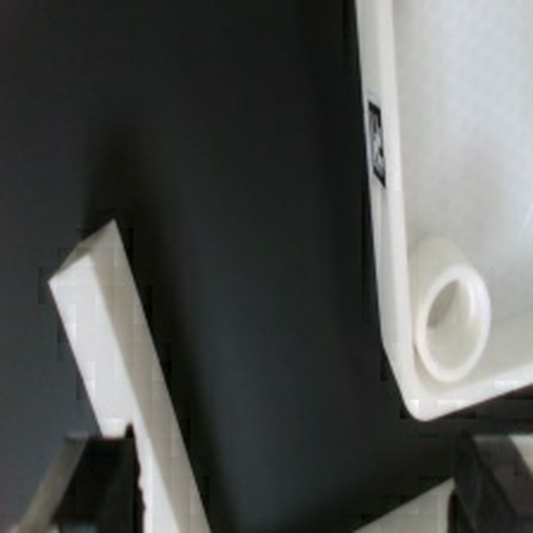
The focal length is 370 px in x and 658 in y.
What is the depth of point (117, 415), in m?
0.175
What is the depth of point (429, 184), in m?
0.186
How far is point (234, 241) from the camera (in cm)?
19.4
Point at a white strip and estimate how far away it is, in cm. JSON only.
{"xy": [96, 293], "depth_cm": 16.3}
